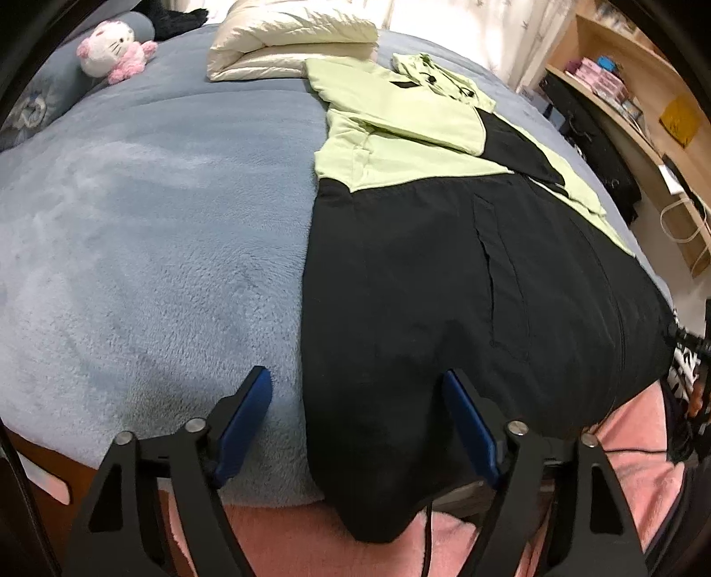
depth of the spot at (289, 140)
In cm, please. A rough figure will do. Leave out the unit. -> 21
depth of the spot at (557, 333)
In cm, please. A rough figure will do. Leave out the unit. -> 15
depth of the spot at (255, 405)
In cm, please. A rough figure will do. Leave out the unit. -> 9
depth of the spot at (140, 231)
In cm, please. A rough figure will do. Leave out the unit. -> 13
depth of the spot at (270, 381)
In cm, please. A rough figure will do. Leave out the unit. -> 11
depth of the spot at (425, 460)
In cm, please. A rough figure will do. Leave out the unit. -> 10
